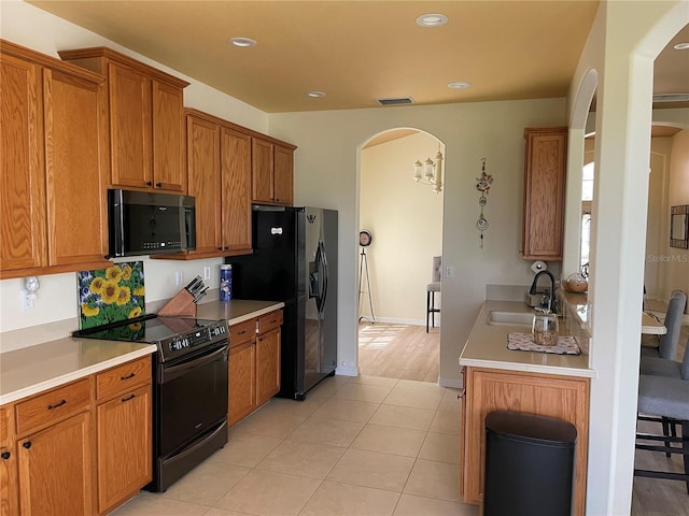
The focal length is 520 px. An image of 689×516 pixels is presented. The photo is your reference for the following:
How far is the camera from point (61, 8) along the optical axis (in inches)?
107

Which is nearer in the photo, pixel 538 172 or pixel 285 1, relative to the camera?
pixel 285 1

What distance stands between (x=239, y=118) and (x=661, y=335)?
12.5 ft

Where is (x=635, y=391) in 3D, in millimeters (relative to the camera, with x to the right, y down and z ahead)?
(1323, 609, 2359)

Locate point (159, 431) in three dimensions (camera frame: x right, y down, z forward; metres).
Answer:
(-1.01, 0.96, 2.86)

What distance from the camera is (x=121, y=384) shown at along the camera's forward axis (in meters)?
2.60

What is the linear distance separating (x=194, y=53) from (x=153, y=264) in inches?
57.5

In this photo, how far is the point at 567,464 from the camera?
222 centimetres

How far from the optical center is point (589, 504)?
8.13 feet

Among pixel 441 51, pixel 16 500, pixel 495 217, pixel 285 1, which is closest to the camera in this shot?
pixel 16 500

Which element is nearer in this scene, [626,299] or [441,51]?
[626,299]

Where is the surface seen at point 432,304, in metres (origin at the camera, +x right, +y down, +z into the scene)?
(1.31, 0.70, 7.77)

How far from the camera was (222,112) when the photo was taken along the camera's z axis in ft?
14.7

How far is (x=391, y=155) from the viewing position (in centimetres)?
799

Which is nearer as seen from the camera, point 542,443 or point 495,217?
point 542,443

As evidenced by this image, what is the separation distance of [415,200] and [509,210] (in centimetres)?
329

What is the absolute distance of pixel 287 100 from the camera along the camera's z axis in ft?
15.4

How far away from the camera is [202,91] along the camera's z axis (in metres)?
4.19

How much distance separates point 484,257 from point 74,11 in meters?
3.61

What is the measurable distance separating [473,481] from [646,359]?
5.07 ft

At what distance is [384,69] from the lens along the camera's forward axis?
12.1ft

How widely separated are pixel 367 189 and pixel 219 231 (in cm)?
455

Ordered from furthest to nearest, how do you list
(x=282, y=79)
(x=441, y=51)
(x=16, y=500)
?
(x=282, y=79) → (x=441, y=51) → (x=16, y=500)
